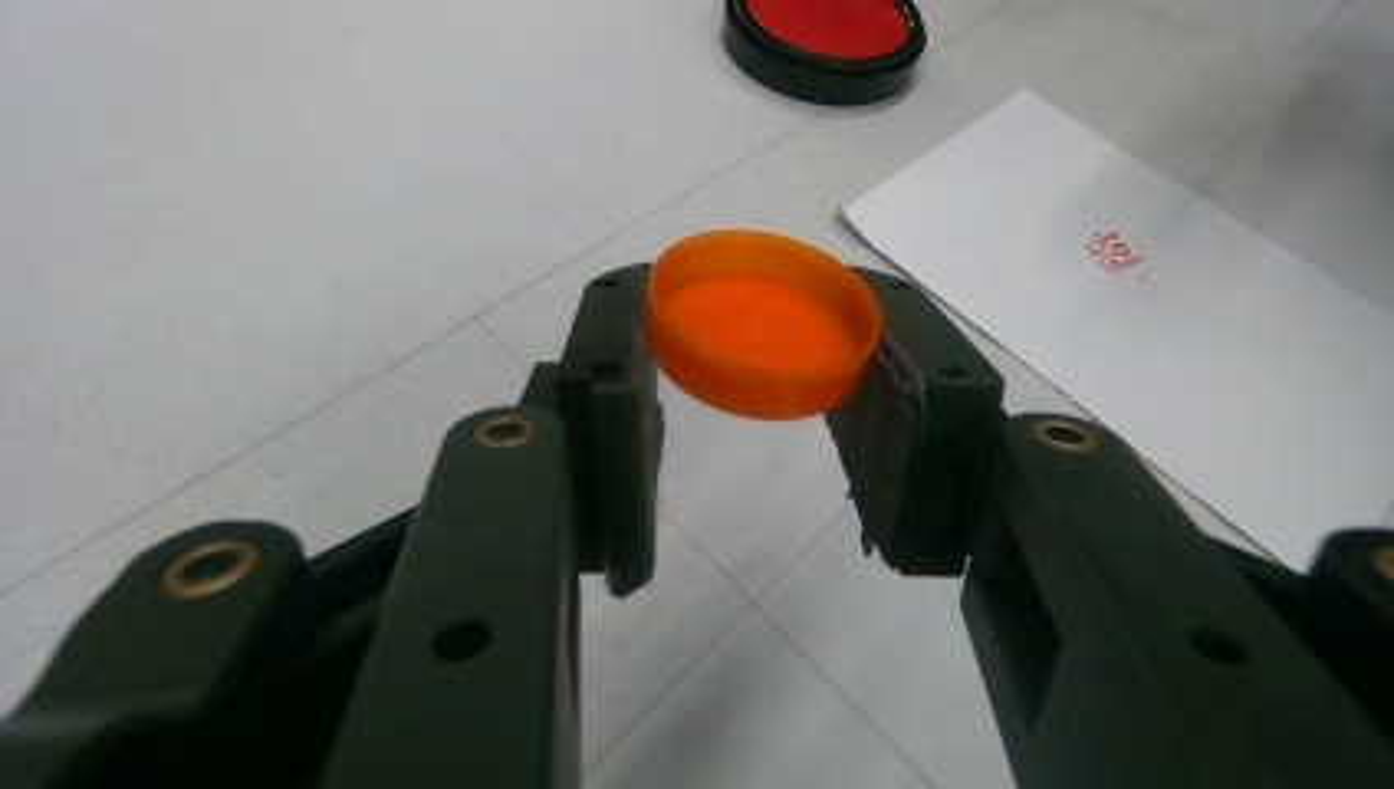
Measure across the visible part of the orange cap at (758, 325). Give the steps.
Actual span ≈ 2.7 cm
Endpoints: (649, 325), (882, 325)
Apparent span = 882 − 649 = 233 px
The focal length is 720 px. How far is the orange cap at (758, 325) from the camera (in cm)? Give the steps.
Distance = focal length × actual span ÷ apparent span = 720 × 2.7 ÷ 233 = 8.3 cm
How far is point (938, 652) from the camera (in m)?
0.139
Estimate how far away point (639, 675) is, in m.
0.130
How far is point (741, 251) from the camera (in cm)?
8.4
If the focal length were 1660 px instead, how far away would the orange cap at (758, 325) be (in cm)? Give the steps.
Distance = focal length × actual span ÷ apparent span = 1660 × 2.7 ÷ 233 = 19.2 cm
